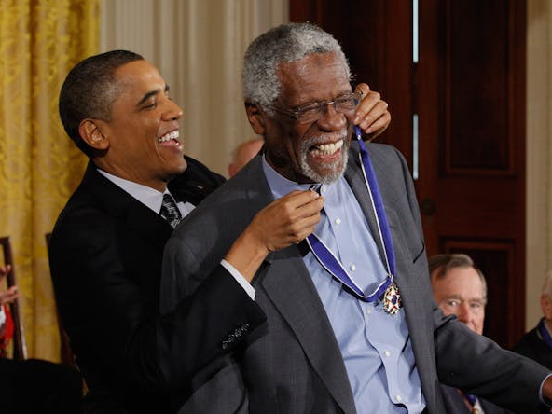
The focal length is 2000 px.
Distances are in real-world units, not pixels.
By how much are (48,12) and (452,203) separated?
2.76m

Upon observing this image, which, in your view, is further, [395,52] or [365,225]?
[395,52]

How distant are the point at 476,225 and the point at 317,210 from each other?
8116 mm

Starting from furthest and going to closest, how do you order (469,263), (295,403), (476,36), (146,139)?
1. (476,36)
2. (469,263)
3. (146,139)
4. (295,403)

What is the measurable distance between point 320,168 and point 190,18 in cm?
789

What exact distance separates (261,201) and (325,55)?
34 cm

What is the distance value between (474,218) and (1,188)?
9.59 ft

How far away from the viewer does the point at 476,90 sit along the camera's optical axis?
1168cm

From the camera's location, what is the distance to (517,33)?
454 inches

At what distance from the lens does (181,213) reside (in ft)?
16.8

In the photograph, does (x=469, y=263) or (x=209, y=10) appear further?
(x=209, y=10)

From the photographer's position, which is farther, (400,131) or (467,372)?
(400,131)

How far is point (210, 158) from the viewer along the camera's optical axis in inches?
472

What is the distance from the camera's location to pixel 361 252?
418cm

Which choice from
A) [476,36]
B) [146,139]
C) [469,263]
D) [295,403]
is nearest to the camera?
[295,403]

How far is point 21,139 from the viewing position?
10.6 m

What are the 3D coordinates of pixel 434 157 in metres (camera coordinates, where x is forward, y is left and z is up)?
(11.91, -0.94, 0.30)

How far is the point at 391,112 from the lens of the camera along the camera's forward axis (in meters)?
11.9

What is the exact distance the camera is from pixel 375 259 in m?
4.18

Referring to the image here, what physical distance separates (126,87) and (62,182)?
5.93 metres

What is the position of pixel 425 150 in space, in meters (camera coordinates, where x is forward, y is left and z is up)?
(11.91, -0.89, 0.34)

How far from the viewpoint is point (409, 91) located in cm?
1191

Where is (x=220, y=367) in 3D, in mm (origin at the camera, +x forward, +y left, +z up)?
(3983, 111, -321)
